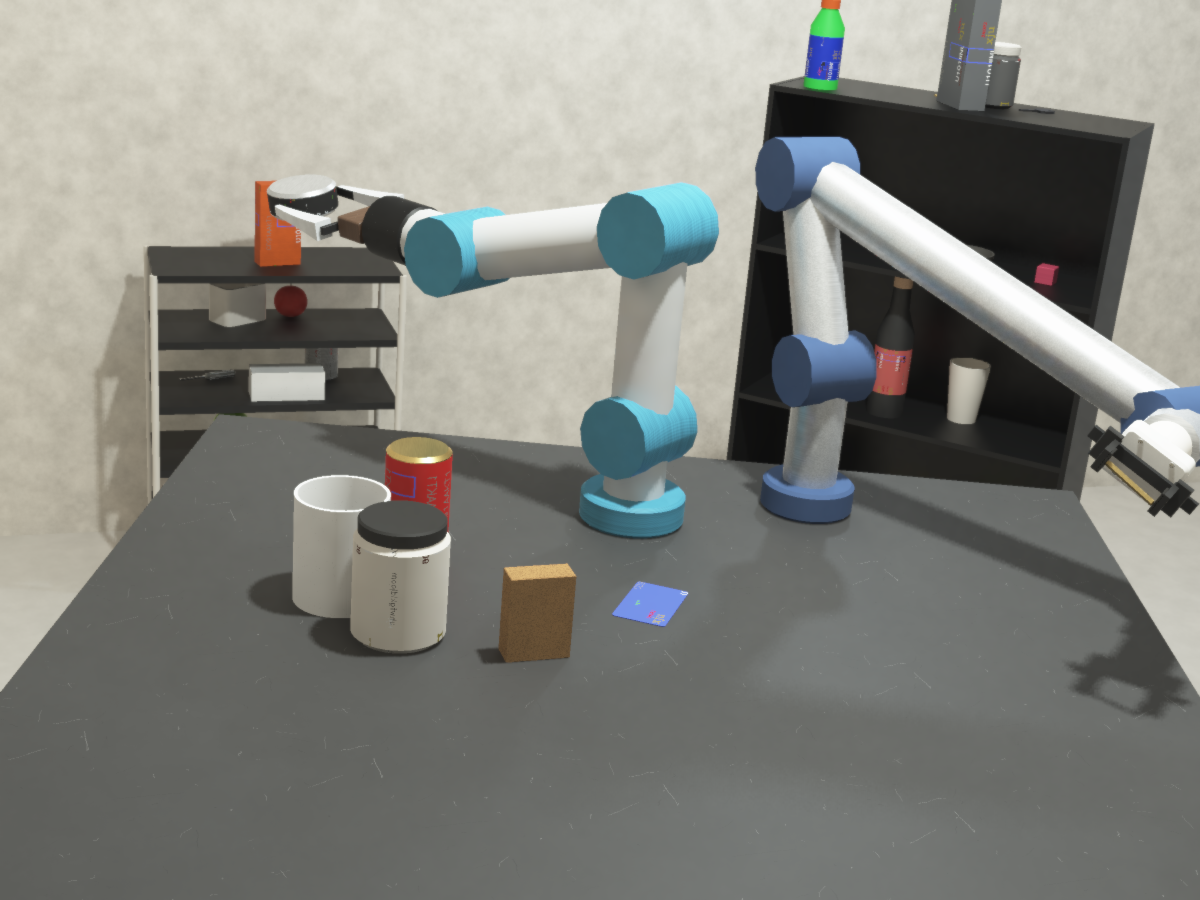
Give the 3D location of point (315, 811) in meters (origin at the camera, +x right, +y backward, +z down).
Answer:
(-0.215, -1.244, 0.273)

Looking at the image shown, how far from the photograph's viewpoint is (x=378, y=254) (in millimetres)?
1910

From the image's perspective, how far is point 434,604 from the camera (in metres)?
1.483

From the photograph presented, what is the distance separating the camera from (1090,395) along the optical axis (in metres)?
1.641

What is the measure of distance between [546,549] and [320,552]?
0.290m

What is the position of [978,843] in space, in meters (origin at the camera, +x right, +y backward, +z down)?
(0.294, -1.276, 0.305)

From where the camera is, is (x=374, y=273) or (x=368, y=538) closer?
(x=368, y=538)

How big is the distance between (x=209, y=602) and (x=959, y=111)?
56.73 inches

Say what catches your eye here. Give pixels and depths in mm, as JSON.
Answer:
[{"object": "card", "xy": [650, 604], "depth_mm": 1624}, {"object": "jar", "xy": [400, 576], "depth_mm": 1455}]

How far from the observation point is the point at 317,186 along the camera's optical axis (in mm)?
2021

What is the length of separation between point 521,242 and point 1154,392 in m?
0.663

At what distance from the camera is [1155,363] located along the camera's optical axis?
15.081 feet

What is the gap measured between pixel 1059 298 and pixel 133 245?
2096 millimetres

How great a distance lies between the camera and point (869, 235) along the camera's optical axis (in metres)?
1.766

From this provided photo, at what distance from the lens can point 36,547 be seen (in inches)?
147.83

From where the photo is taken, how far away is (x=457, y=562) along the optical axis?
1682mm

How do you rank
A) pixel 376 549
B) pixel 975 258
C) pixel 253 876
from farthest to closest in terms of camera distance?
pixel 975 258 > pixel 376 549 > pixel 253 876

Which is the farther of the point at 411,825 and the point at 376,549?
the point at 376,549
